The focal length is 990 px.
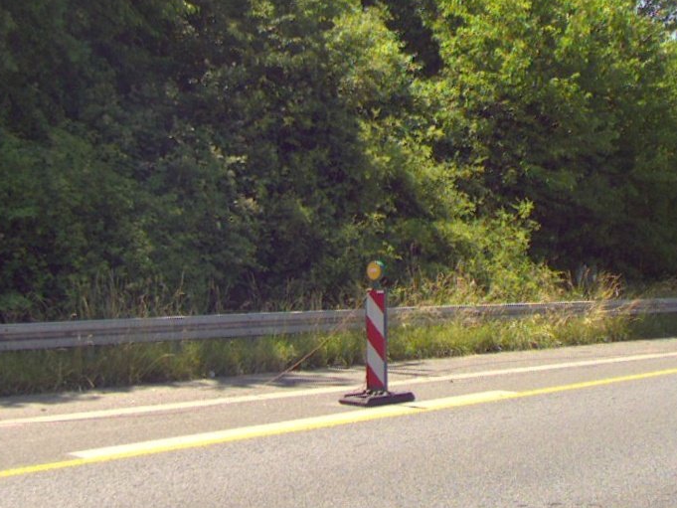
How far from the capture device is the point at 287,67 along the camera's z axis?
64.4ft

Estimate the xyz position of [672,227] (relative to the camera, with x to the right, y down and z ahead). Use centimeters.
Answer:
(892, -69, 2729)

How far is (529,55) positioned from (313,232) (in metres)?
7.68

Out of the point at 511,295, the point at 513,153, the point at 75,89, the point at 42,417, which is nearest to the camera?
the point at 42,417

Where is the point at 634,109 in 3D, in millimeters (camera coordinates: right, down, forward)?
(7640, -3608, 26364)

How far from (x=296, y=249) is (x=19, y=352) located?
22.1 feet

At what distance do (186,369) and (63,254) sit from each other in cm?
292

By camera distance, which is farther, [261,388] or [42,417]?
[261,388]

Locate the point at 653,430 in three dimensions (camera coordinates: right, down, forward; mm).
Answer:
(2794, 1521, 9031)

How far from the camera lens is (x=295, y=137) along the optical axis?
19.0 meters

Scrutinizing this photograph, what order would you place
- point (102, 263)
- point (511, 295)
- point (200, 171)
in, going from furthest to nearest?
point (511, 295) → point (200, 171) → point (102, 263)

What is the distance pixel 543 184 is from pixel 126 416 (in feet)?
59.4

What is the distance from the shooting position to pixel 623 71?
2456 centimetres

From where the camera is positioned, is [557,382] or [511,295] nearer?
[557,382]

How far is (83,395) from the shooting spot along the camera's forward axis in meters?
10.9

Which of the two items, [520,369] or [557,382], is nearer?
[557,382]

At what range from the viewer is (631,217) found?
27.6 metres

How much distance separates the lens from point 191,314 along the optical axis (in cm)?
1416

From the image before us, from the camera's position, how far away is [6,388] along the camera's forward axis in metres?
10.9

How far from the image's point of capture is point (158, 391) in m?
11.3

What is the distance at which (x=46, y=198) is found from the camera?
14.0 metres

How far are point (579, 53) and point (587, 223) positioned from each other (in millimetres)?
4573

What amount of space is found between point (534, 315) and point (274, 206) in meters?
5.10
